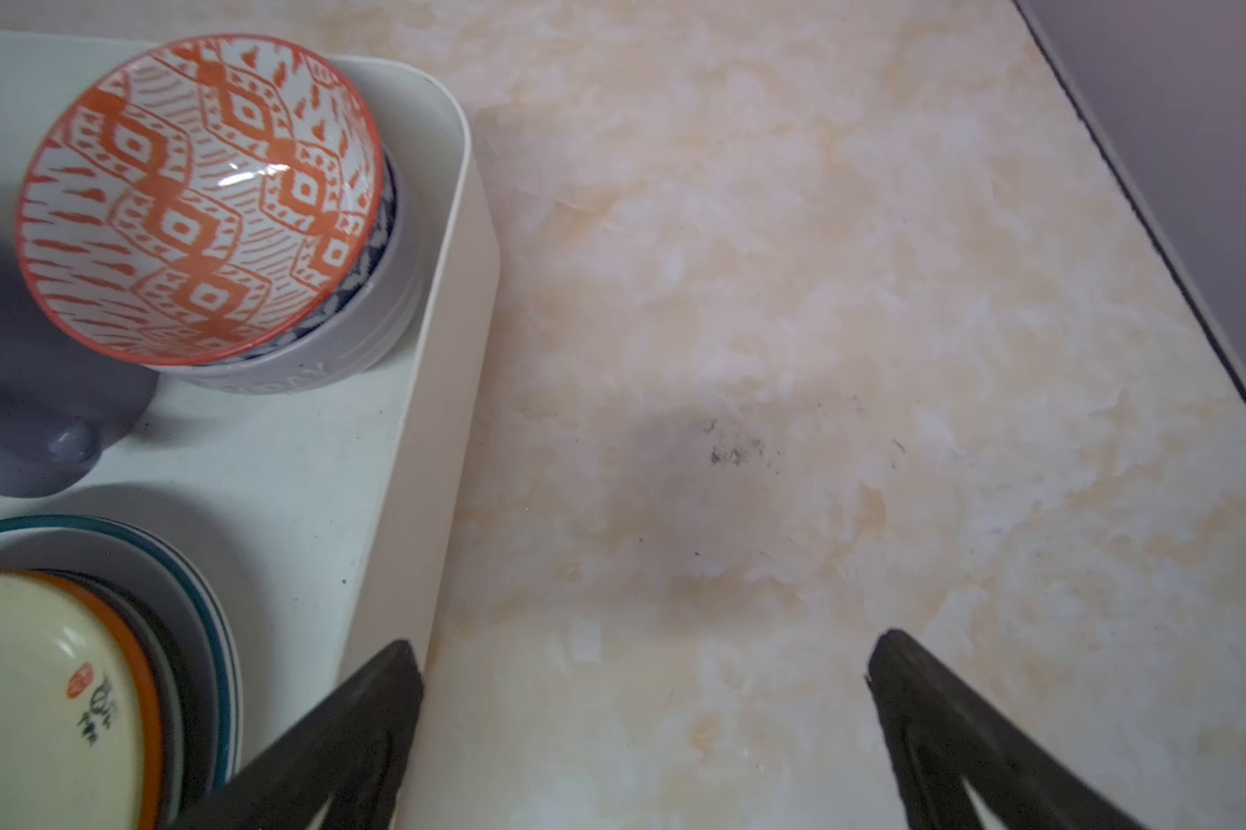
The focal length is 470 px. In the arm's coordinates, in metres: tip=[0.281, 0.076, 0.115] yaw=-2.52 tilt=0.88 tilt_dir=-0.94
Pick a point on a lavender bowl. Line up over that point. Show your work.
Lavender bowl: at (345, 360)
Going straight down, the gripper lands at: (645, 638)
Error right in the image ≈ -0.113 m
Error up in the image ≈ 0.092 m
Image right, in the arm's axes = (cos(yaw), sin(yaw)) = (cos(-2.52), sin(-2.52)) = (-0.813, -0.582)
Image up, in the arm's axes = (-sin(yaw), cos(yaw)) = (0.582, -0.813)
Move = error right · image right + error up · image up = -0.113 · (-0.813, -0.582) + 0.092 · (0.582, -0.813) = (0.145, -0.009) m
New position = tip + move = (0.281, 0.076) + (0.145, -0.009) = (0.426, 0.067) m
Length of the move = √(0.145² + (-0.009)²) = 0.145 m
Already lined up (within 0.02 m)? 0.145 ≥ 0.02, so no
